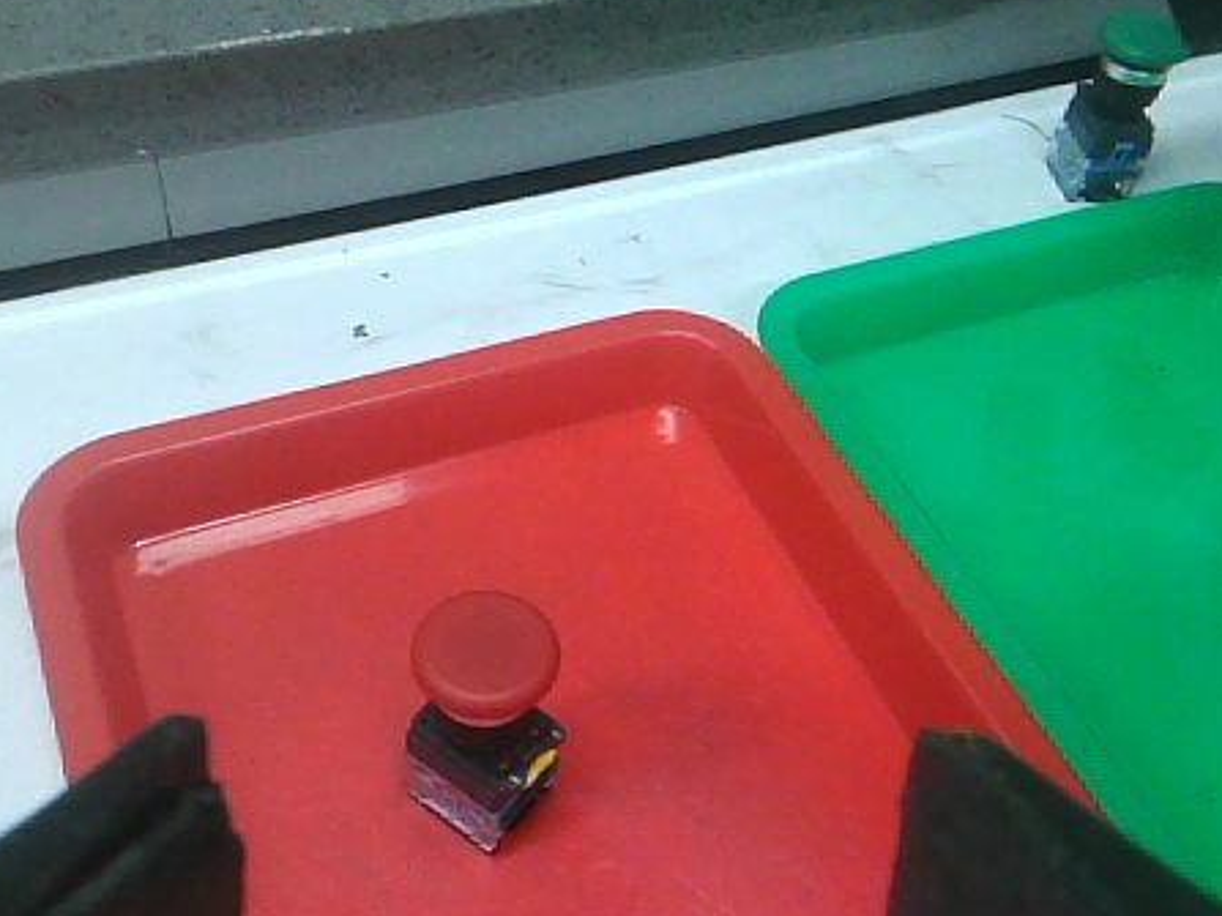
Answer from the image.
Check whether the round red cap measures more than 3 inches from side to side. True or false? Answer: false
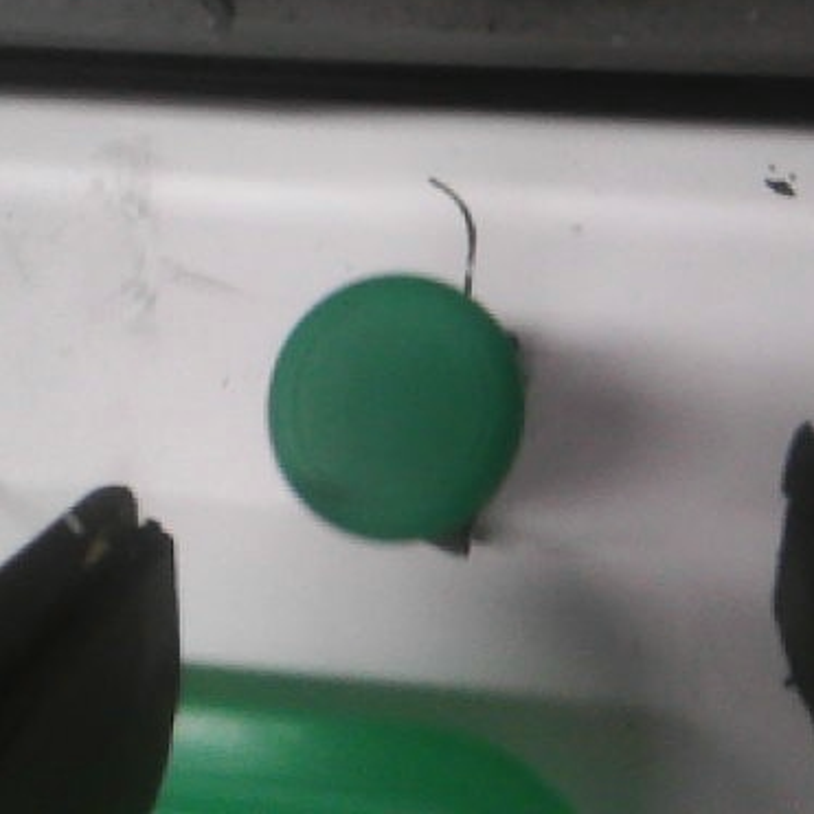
Check whether the green button measures more than 0.82 inches from side to side. True or false? Answer: true
